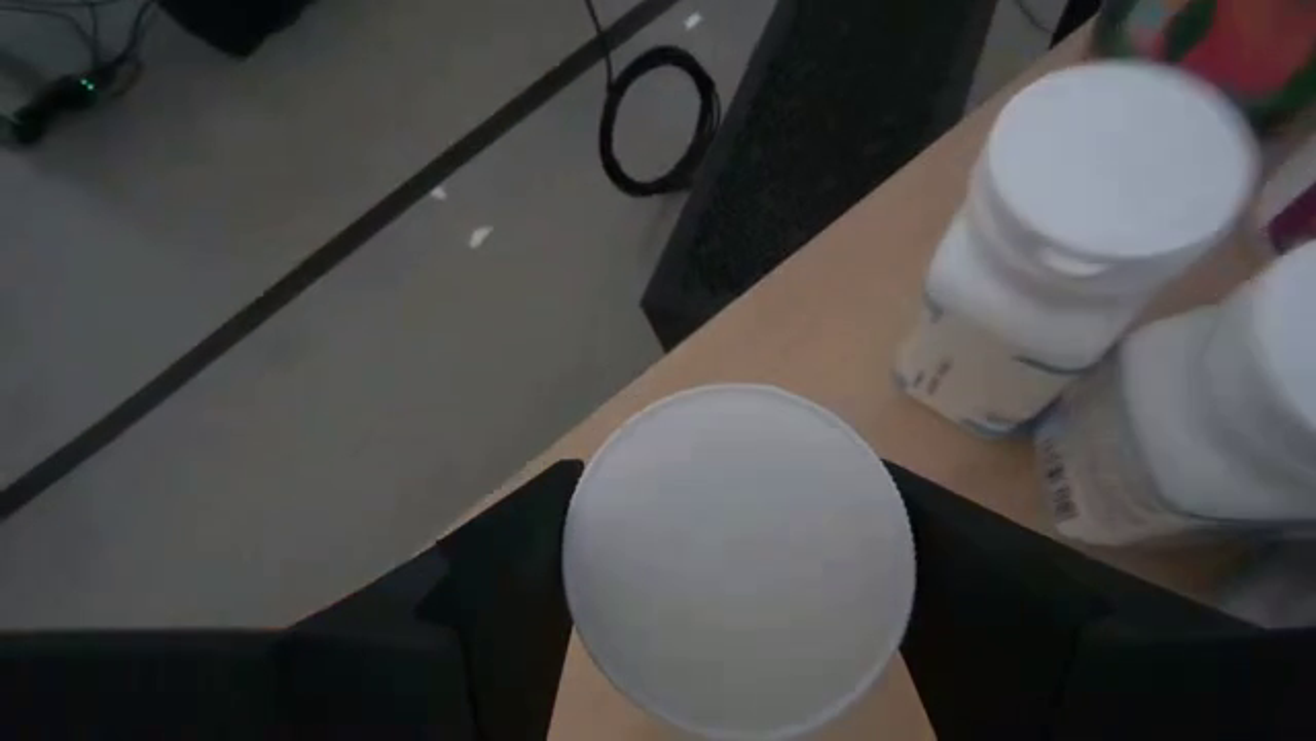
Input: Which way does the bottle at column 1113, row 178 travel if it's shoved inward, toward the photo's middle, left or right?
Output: left
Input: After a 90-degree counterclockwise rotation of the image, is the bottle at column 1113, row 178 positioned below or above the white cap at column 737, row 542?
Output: above
